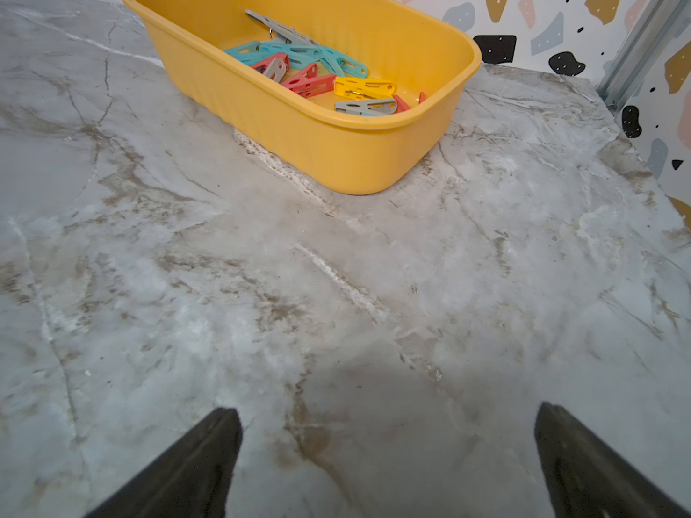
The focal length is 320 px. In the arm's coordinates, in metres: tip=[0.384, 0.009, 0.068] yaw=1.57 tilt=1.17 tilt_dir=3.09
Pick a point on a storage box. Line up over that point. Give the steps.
Storage box: at (357, 154)
Going straight down, the gripper lands at: (376, 454)
Gap right in the image ≈ -0.020 m
Gap up in the image ≈ 0.131 m
Image right, in the arm's axes = (cos(yaw), sin(yaw)) = (cos(1.57), sin(1.57)) = (0.001, 1.000)
Image up, in the arm's axes = (-sin(yaw), cos(yaw)) = (-1.000, 0.001)
Move = gap right × image right + gap up × image up = -0.020 × (0.001, 1.000) + 0.131 × (-1.000, 0.001) = (-0.131, -0.020) m
New position = tip + move = (0.384, 0.009) + (-0.131, -0.020) = (0.253, -0.011) m
Length of the move = √((-0.131)² + (-0.020)²) = 0.133 m
Lined up before moving (within 0.02 m)? 0.133 ≥ 0.02, so no
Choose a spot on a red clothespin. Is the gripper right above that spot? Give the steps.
Red clothespin: at (304, 84)
Going straight down, the gripper lands at: (376, 454)
Gap right in the image ≈ -0.073 m
Gap up in the image ≈ 0.246 m
Image right, in the arm's axes = (cos(yaw), sin(yaw)) = (cos(1.57), sin(1.57)) = (0.001, 1.000)
Image up, in the arm's axes = (-sin(yaw), cos(yaw)) = (-1.000, 0.001)
Move = gap right × image right + gap up × image up = -0.073 × (0.001, 1.000) + 0.246 × (-1.000, 0.001) = (-0.246, -0.073) m
New position = tip + move = (0.384, 0.009) + (-0.246, -0.073) = (0.138, -0.064) m
Length of the move = √((-0.246)² + (-0.073)²) = 0.257 m
Lined up (within 0.02 m)? 0.257 ≥ 0.02, so no
